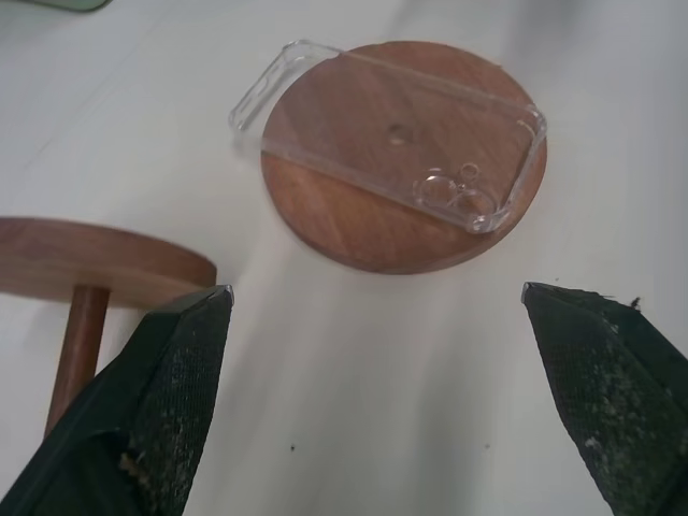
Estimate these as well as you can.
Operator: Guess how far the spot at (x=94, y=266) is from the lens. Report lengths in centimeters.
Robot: 12.8
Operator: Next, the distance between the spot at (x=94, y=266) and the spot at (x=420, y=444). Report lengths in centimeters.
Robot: 13.3
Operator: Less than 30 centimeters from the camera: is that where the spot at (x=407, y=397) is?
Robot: yes
